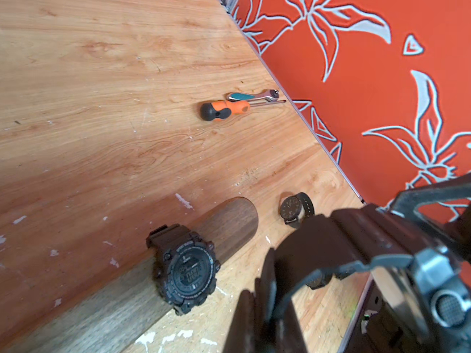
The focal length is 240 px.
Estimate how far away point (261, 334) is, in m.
0.077
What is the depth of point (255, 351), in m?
0.074
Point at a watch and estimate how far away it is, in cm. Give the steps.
Position in the image: (186, 268)
Endpoints: (154, 276), (214, 256)
Size in pixels = √((214 - 154)² + (276 - 256)²) = 63 px
Physical size ≈ 5.0 cm
Depth = focal length × physical size / size in pixels = 240 × 5.0 / 63 = 19.0 cm
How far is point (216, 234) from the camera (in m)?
0.246
